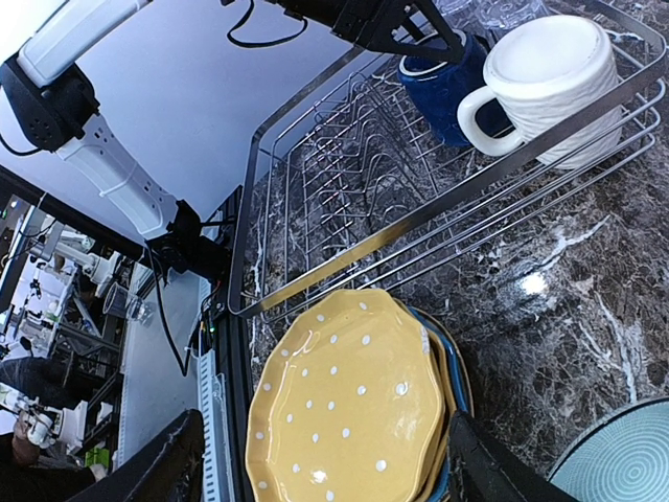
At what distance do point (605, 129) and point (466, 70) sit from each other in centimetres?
12.9

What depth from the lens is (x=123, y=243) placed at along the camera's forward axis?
30.50 inches

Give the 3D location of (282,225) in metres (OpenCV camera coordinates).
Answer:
(-0.064, -0.040, 0.540)

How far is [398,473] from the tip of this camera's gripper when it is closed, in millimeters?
119

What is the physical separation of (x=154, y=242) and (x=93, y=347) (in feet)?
10.791

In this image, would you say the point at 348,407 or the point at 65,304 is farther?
the point at 65,304

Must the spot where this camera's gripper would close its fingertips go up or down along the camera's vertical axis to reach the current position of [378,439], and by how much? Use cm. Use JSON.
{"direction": "down", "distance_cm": 6.6}

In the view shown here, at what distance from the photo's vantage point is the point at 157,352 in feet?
2.186

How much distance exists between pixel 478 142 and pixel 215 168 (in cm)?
57.9

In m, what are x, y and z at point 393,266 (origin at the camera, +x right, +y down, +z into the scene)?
(0.069, 0.014, 0.354)

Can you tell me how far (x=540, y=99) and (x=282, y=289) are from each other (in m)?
0.224

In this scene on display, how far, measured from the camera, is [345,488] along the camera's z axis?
0.199m

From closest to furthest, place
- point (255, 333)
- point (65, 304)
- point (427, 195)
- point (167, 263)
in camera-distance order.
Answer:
point (427, 195)
point (255, 333)
point (167, 263)
point (65, 304)

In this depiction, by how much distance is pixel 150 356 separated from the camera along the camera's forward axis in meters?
0.691

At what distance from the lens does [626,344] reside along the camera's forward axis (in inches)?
6.86

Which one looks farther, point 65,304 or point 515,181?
point 65,304

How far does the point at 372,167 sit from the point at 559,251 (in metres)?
0.268

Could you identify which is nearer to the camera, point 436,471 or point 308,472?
point 436,471

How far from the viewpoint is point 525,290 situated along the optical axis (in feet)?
0.813

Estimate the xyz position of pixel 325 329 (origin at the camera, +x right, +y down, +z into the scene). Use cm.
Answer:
(0.1, 6.6, 29.8)

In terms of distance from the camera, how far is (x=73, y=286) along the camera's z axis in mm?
2959

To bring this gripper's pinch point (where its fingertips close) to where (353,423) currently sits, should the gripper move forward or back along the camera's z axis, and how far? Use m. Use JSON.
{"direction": "forward", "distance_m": 0.132}

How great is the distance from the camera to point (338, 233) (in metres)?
0.439

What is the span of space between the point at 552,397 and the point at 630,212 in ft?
0.498

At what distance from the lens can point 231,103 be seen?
0.623 m

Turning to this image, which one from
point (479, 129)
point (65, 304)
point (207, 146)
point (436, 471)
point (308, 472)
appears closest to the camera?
point (436, 471)

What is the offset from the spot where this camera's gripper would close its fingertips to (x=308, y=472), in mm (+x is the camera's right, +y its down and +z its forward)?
(-12, 110, 136)
